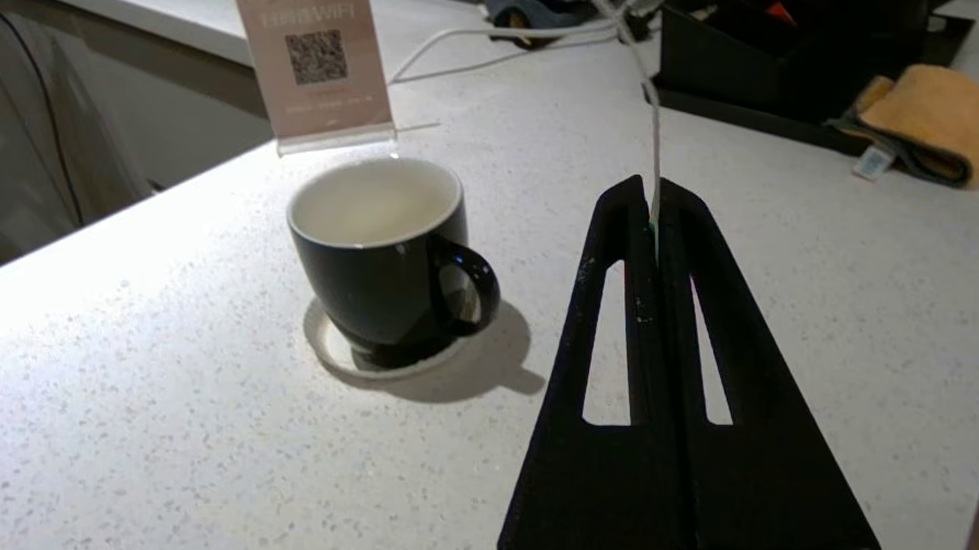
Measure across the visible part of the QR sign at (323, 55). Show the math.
Physical size ≈ 4.2 cm
Endpoints: (291, 60), (343, 53)
Size in the image = √((343 − 291)² + (60 − 53)²) = 52 px
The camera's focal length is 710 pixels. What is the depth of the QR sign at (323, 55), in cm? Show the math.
Depth = focal length × physical size / size in the image = 710 × 4.2 / 52 = 57.3 cm
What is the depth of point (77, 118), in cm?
136.3
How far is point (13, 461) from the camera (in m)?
0.357
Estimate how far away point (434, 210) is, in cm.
40.1
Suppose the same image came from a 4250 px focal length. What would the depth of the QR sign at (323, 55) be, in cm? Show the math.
Depth = focal length × physical size / size in the image = 4250 × 4.2 / 52 = 343.3 cm
